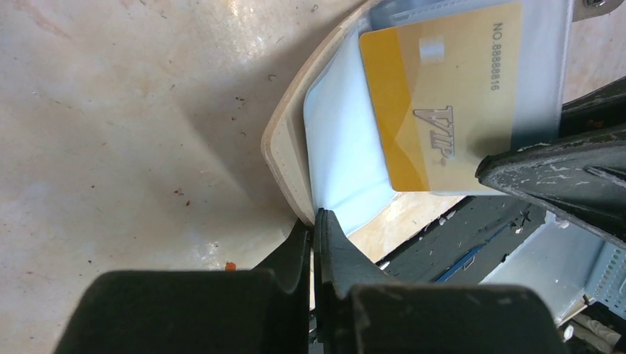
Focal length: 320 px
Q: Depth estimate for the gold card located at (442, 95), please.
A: ~4.9 in
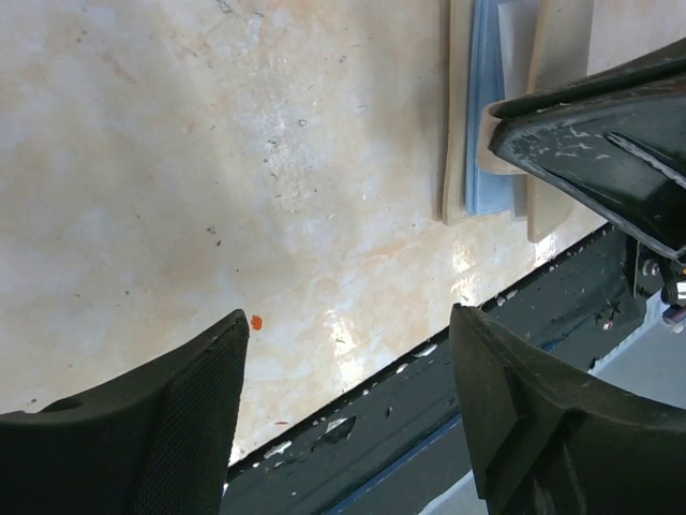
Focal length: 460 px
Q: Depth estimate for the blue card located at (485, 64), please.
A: ~8.1 in
